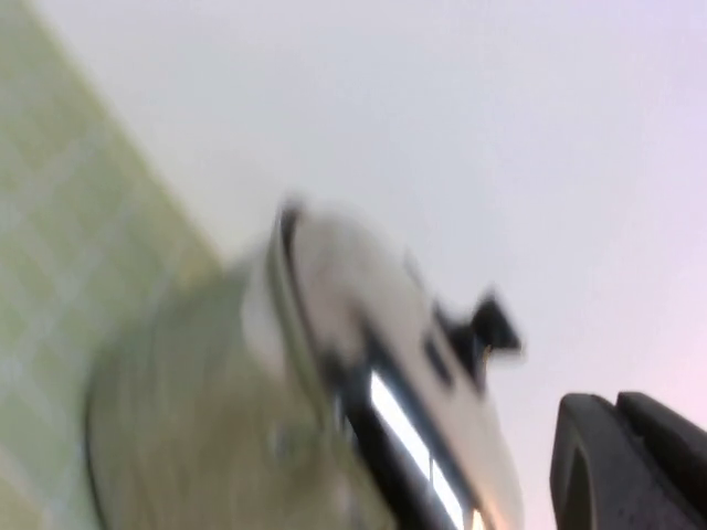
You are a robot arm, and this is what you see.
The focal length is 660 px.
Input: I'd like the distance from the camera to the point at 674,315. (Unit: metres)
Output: 0.578 m or so.
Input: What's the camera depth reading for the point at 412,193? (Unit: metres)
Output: Close to 0.563 m.
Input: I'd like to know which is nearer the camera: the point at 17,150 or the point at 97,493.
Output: The point at 97,493, by the look of it.
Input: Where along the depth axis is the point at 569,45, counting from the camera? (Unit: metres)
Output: Approximately 0.498 m.
